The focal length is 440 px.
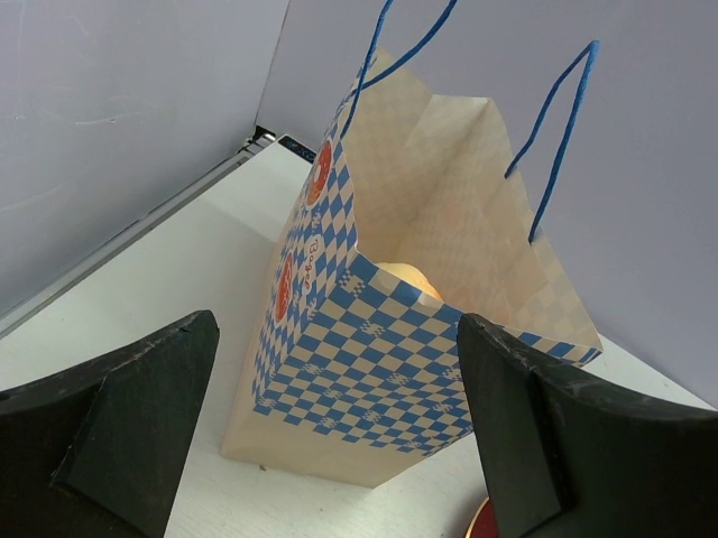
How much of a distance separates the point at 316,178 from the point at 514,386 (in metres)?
0.228

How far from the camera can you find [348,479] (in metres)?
0.404

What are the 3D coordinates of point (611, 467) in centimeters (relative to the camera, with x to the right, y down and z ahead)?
(3.7, 2.8, 6.2)

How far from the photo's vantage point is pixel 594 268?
0.693 meters

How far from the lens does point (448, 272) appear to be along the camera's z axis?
1.337 feet

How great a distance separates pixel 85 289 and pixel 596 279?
711 mm

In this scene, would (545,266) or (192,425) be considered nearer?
(192,425)

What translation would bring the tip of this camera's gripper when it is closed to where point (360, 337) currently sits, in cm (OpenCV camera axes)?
(1.1, 1.8, 9.0)

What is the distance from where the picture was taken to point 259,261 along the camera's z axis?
546 millimetres

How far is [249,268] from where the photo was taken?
1.752 feet

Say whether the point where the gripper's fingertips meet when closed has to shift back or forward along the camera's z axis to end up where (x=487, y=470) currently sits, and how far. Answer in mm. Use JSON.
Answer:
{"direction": "back", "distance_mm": 32}

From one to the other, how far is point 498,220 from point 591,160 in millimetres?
356

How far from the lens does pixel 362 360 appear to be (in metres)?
0.256

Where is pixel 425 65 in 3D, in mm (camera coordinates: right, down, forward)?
(104, -287, 605)

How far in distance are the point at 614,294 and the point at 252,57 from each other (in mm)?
662

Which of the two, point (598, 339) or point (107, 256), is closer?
point (598, 339)

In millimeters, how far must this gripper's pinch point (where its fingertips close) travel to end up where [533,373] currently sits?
73

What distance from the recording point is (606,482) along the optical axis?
6.3 centimetres

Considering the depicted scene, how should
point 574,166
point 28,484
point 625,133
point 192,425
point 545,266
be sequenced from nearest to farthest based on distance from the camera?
point 28,484
point 192,425
point 545,266
point 625,133
point 574,166

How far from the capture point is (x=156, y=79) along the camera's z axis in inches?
17.25

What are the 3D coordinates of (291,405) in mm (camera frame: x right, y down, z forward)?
(-41, 91, 304)

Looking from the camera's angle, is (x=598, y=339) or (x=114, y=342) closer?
(x=598, y=339)

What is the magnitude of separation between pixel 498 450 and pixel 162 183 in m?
0.554

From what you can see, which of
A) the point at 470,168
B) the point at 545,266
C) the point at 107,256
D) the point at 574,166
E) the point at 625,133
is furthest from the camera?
the point at 574,166

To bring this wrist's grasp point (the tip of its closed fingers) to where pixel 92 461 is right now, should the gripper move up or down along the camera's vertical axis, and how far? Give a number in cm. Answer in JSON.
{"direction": "down", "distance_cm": 1.8}

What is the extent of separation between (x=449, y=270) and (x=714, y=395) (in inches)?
26.48

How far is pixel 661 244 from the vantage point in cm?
63.4
